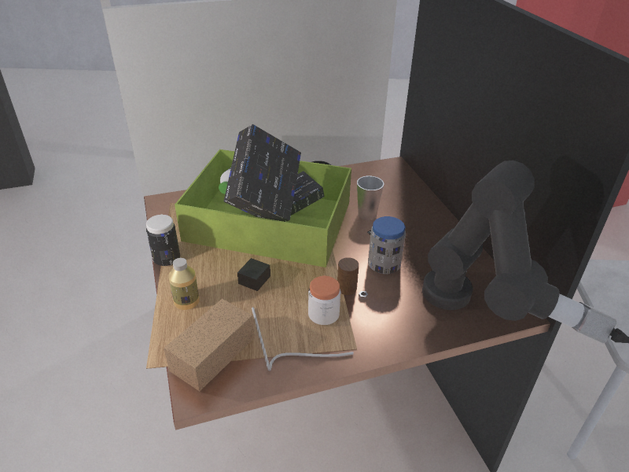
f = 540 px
**Question:** Let me know the depth of the spot at (x=296, y=242).
A: 0.89m
B: 0.59m
C: 1.34m
D: 0.39m
**Answer:** C

**Question:** Let me know the depth of the jar at (x=324, y=300).
A: 0.53m
B: 1.16m
**Answer:** B

**Question:** Let me know the depth of the cup at (x=369, y=197).
A: 1.47m
B: 3.04m
**Answer:** A

**Question:** Let me know the depth of the spot at (x=390, y=263).
A: 1.32m
B: 0.61m
C: 2.87m
D: 6.22m
**Answer:** A

**Question:** Let me know the depth of the spot at (x=205, y=241).
A: 0.78m
B: 1.42m
**Answer:** B

**Question:** Let me know the depth of the spot at (x=38, y=364).
A: 1.07m
B: 0.60m
C: 1.91m
D: 3.41m
**Answer:** C

**Question:** Depth to the spot at (x=204, y=361), please.
A: 1.04m
B: 2.06m
C: 1.46m
**Answer:** A

